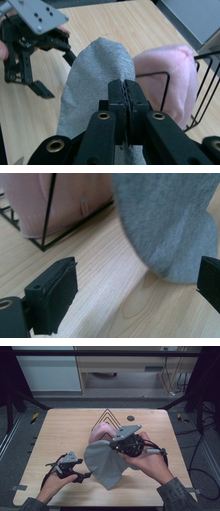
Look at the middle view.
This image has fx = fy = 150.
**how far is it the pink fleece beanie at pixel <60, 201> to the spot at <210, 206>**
10.9 inches.

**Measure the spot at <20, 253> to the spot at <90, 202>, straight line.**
4.5 inches.

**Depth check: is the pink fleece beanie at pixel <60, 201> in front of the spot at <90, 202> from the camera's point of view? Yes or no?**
Yes.

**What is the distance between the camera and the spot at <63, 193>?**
7.0 inches.

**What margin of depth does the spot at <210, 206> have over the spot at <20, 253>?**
3.5 inches.

